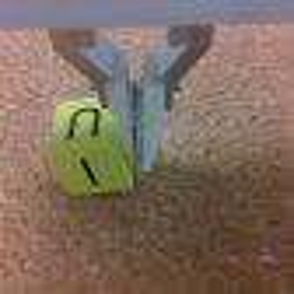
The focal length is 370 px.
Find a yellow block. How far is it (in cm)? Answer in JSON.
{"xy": [85, 152], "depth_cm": 16.2}
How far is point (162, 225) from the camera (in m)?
0.18
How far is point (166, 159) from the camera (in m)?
0.20
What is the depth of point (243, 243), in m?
0.17
